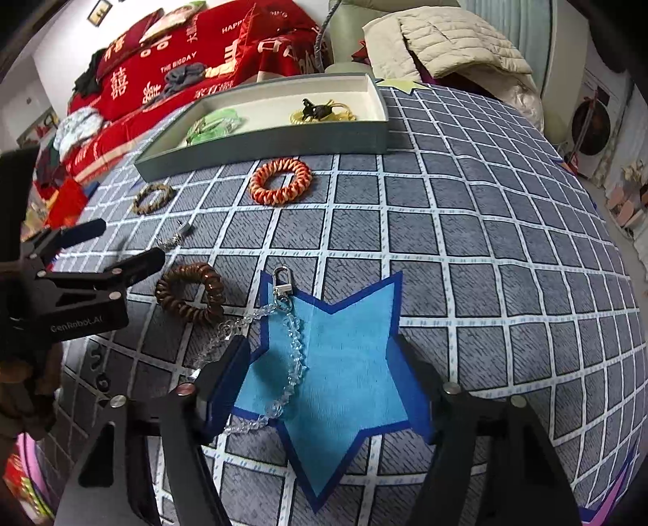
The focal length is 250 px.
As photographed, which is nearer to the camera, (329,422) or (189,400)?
(189,400)

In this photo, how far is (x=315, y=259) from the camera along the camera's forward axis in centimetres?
15.5

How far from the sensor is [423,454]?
91 mm

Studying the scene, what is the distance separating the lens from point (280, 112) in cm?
28.4

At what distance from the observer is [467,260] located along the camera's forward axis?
142 mm

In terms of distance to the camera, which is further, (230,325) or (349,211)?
(349,211)

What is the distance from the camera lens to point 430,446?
0.093m

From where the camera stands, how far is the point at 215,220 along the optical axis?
0.606ft

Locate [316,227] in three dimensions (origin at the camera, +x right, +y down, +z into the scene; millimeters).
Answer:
(-1, -33, 169)

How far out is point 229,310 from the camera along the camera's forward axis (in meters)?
0.143

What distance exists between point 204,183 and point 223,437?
22.1 cm

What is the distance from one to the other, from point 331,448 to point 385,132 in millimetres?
233

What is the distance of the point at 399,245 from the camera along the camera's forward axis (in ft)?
0.505

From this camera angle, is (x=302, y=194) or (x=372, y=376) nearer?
(x=372, y=376)

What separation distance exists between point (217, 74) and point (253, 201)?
1373 millimetres

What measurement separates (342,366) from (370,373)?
0.015m

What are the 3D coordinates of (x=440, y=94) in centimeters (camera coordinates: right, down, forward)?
(21.3, -31.4, 30.4)

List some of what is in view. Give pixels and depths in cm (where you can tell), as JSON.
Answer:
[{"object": "clear bead chain", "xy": [295, 344]}, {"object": "blue star", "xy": [348, 364], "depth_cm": 12.1}, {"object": "grey tray", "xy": [263, 147], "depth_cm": 21.0}, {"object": "orange coil tie", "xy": [280, 181]}, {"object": "brown coil tie", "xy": [190, 291]}]
